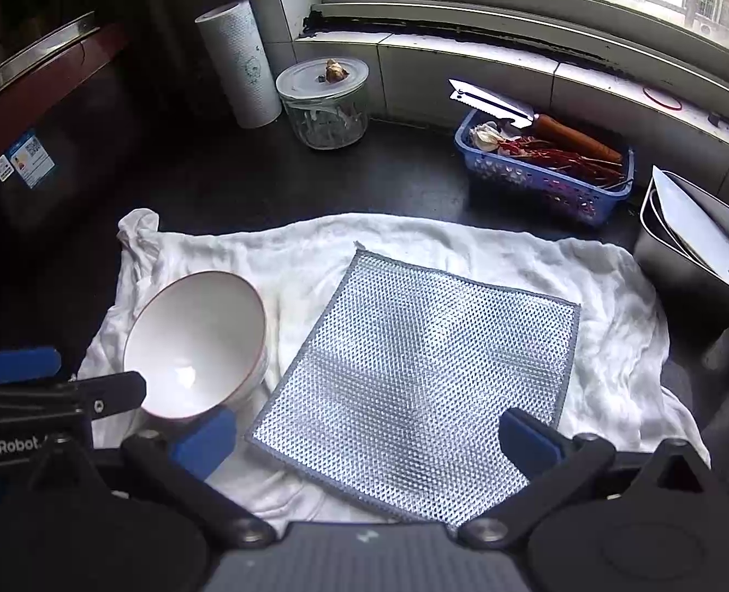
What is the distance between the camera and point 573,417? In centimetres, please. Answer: 24 centimetres.
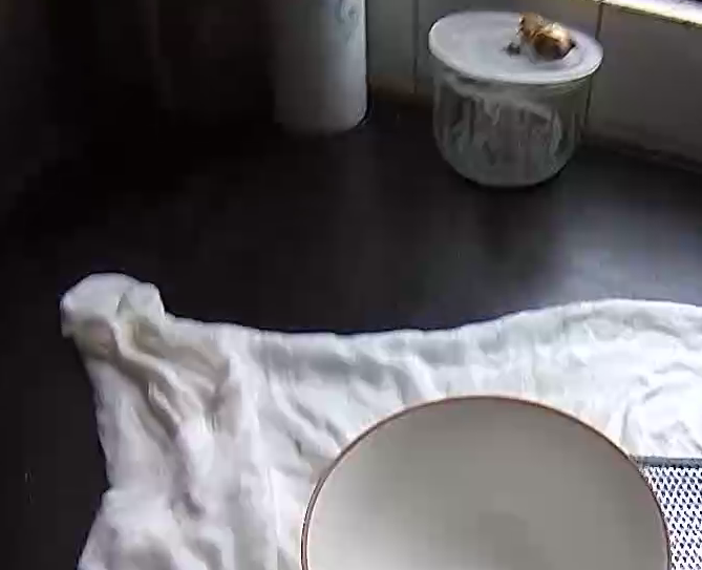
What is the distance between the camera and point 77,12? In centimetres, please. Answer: 47 centimetres.
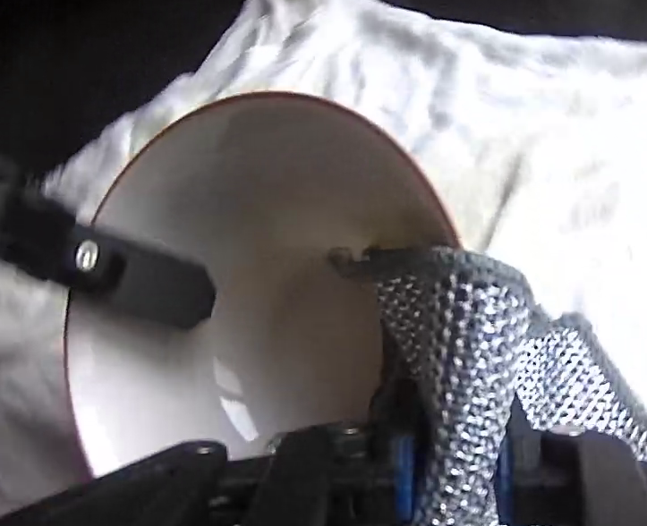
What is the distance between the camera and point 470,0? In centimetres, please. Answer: 32 centimetres.
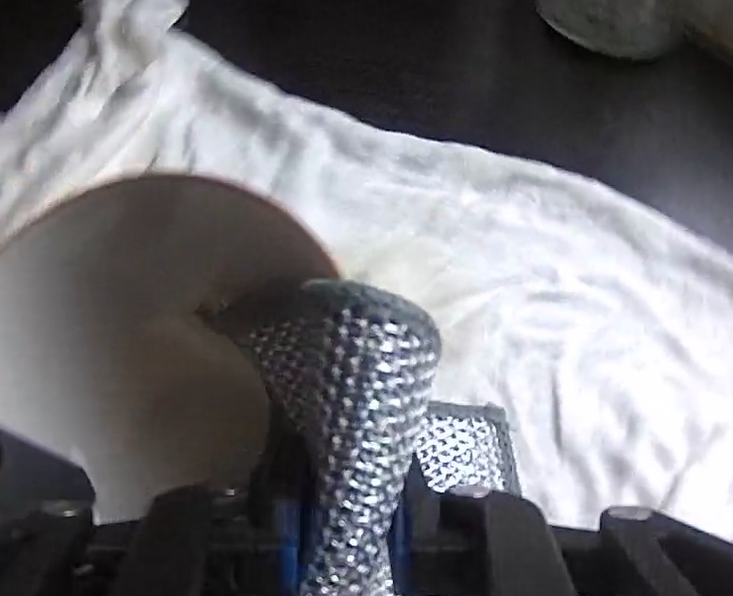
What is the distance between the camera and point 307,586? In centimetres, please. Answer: 10 centimetres.
